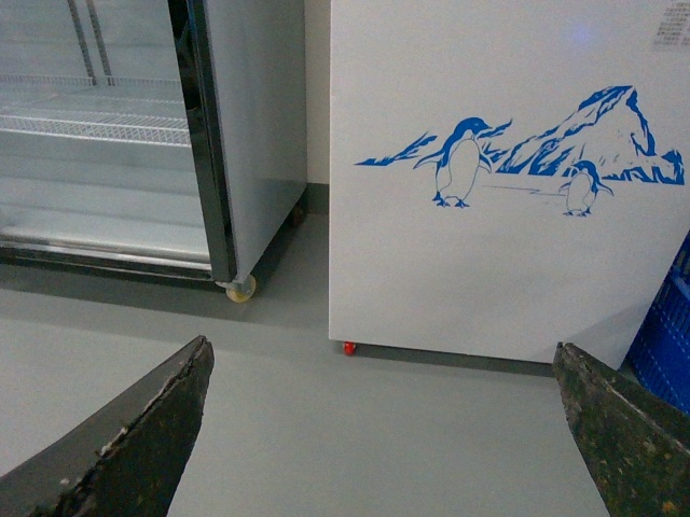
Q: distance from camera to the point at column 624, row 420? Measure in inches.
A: Its depth is about 3.0 in.
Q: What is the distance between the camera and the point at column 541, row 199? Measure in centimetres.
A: I'd say 60.0 cm.
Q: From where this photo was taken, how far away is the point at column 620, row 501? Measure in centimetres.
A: Looks like 7.9 cm.
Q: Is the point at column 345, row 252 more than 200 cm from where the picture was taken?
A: Nope
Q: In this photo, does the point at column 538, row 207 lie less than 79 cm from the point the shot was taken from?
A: Yep
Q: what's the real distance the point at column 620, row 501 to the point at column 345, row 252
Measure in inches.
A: Just about 24.8 in.
